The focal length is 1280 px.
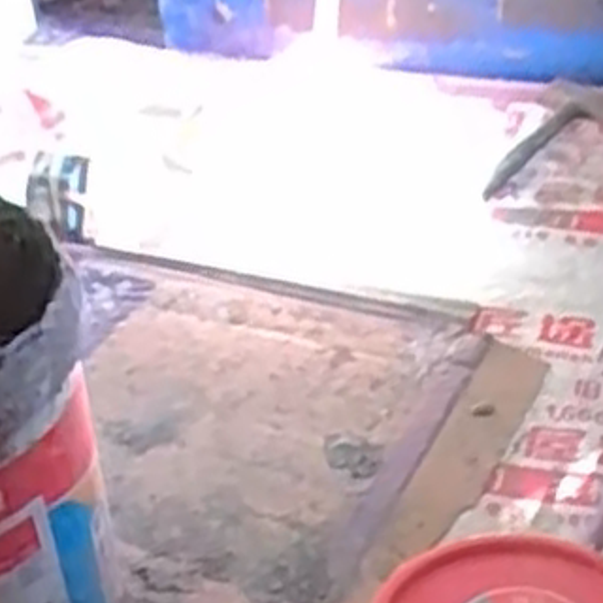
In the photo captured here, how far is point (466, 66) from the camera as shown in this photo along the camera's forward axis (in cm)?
180.9

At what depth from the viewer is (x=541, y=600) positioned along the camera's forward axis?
42.44 inches

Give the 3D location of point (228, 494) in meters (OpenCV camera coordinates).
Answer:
(-0.070, 0.186, 1.237)

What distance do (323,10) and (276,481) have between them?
0.575 metres

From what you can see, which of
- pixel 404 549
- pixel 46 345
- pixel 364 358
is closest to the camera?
pixel 46 345

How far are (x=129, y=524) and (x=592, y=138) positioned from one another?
777 millimetres

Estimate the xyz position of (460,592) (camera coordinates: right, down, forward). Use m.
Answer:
(0.138, 0.254, 1.098)

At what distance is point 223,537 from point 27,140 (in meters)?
0.679

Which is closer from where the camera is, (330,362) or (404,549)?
(404,549)

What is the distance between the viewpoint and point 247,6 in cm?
170.8

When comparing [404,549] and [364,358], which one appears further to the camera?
[364,358]

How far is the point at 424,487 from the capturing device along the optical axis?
120.1 cm

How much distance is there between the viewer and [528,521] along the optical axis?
1.162 metres

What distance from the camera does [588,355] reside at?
4.390 feet

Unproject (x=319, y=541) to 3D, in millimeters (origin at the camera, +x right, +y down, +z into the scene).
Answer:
(16, 222, 1179)

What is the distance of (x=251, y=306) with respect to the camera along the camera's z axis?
145.2cm

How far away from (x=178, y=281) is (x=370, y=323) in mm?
227

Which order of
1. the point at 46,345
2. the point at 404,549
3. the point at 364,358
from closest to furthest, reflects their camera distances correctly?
the point at 46,345 < the point at 404,549 < the point at 364,358

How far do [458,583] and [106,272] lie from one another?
59.7 cm

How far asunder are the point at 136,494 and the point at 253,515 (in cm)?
13.6

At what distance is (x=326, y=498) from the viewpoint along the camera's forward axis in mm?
1221

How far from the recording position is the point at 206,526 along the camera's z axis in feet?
3.929
